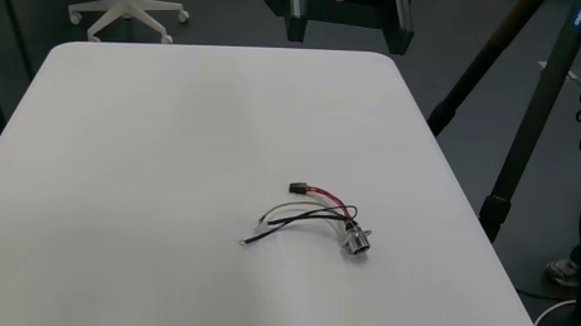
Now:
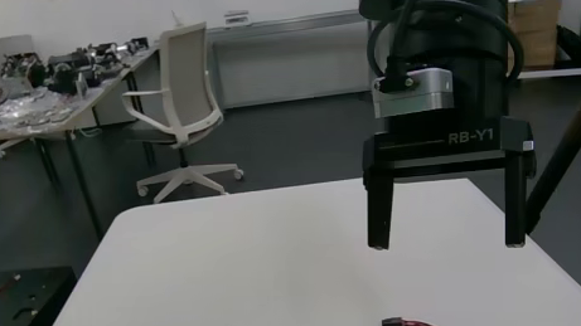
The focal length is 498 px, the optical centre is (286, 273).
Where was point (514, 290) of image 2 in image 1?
[403, 173]
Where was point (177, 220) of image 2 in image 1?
[115, 64]
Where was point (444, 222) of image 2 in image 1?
[363, 105]
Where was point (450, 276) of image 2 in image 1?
[355, 154]
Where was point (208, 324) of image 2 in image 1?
[140, 168]
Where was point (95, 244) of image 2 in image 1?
[20, 72]
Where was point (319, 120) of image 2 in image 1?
out of view
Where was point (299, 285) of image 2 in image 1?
[225, 144]
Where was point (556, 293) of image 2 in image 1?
[434, 181]
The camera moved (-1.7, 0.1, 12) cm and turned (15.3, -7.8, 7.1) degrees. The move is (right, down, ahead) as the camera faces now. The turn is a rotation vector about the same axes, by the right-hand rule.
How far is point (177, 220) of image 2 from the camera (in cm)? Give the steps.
Match in image 1: (115, 64)
Lens distortion: small
Corrected for the turn = (115, 64) rotated by (-15.3, 7.8, -7.1) degrees = (182, 228)
Parallax in y = 228 - 220 = 8 px, too small to triangulate
Depth: about 98.9 cm
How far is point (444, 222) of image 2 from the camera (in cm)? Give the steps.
Match in image 1: (363, 105)
Lens distortion: small
Corrected for the turn = (363, 105) rotated by (-15.3, 7.8, -7.1) degrees = (415, 229)
Parallax in x = 415 - 444 = -29 px
Pixels from centre = 415 - 286 = 129 px
Depth = (focal length * move right - pixels from centre * move ahead) / parallax = (498 * (-1.7) - 129 * 12) / (-29) = (-846.6 - 1548) / (-29) = -2394.6 / (-29) = 82.6 cm
